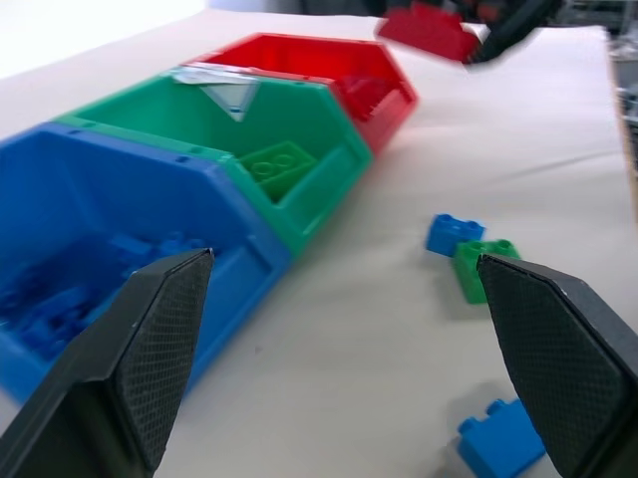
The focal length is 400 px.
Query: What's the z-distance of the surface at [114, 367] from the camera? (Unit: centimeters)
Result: Around 5.6 centimeters.
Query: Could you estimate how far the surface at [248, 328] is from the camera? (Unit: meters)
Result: 0.212 meters, roughly.
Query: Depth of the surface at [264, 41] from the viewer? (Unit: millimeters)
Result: Close to 395 millimeters.
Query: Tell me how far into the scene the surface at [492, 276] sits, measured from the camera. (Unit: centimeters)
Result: 9.6 centimeters, roughly.
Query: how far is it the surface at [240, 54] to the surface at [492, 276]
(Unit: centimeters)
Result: Around 35.5 centimeters.
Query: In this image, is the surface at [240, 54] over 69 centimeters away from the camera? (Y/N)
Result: N
